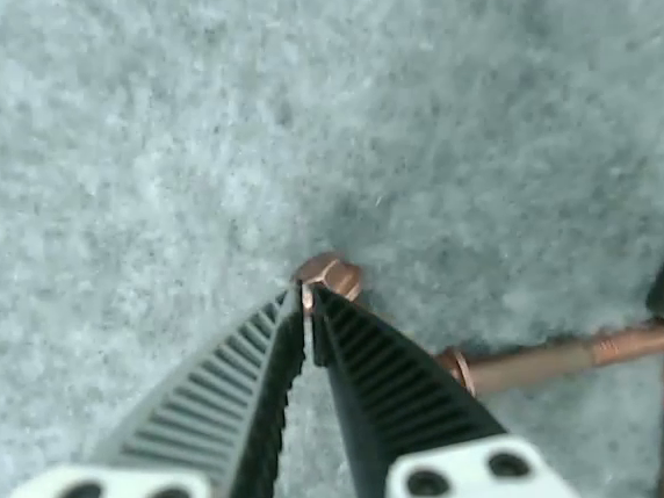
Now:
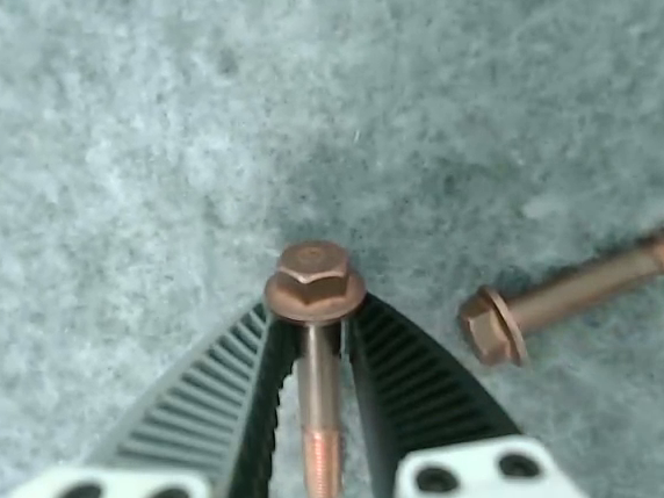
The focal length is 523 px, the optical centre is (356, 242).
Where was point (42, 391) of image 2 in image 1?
[28, 362]
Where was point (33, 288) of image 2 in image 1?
[48, 266]
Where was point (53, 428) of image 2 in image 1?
[30, 398]
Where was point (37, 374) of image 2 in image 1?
[28, 345]
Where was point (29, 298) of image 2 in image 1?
[42, 275]
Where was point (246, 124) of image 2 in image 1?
[286, 170]
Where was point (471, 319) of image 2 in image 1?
hidden
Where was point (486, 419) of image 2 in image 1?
on the gripper
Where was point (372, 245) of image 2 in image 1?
[366, 293]
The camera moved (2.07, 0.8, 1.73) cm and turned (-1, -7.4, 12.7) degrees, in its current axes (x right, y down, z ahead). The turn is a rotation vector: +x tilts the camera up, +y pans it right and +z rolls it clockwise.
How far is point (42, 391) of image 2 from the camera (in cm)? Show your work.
Same point in image 1: (28, 362)
Lens distortion: small
Without the rotation = (28, 362) rotated by (1, 7.4, -12.7) degrees = (146, 402)
Shift in x = 146 − 42 = 104 px
Pixels from centre = 146 − 356 = -210 px
Depth = (focal length × move right − pixels from centre × move ahead) / shift = (523 × 2.07 − (-210) × 1.73) / 104 = (1082.61 − (-363.3)) / 104 = 1445.91 / 104 = 13.9 cm
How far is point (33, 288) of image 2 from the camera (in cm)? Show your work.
Same point in image 1: (48, 266)
Lens distortion: small
Without the rotation = (48, 266) rotated by (1, 7.4, -12.7) degrees = (144, 311)
Shift in x = 144 − 33 = 111 px
Pixels from centre = 144 − 356 = -212 px
Depth = (focal length × move right − pixels from centre × move ahead) / shift = (523 × 2.07 − (-212) × 1.73) / 111 = (1082.61 − (-366.76)) / 111 = 1449.37 / 111 = 13.1 cm
